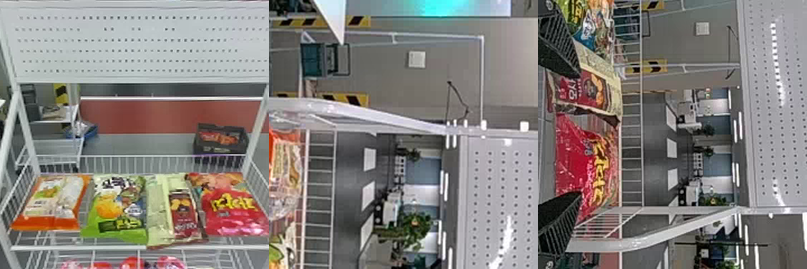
Along the camera's viewing axis, pixel (x=303, y=46) is 168 cm out.
The estimated depth of pixel (x=366, y=95) from the camera is 219 cm.
The z-distance from the camera to pixel (x=276, y=181) is 37 cm.
The camera's distance to pixel (x=389, y=83) comes out to 223 cm.
Pixel (x=382, y=38) lies at roughly 226 cm from the camera.
The distance from the camera to pixel (x=410, y=88) is 222 cm.
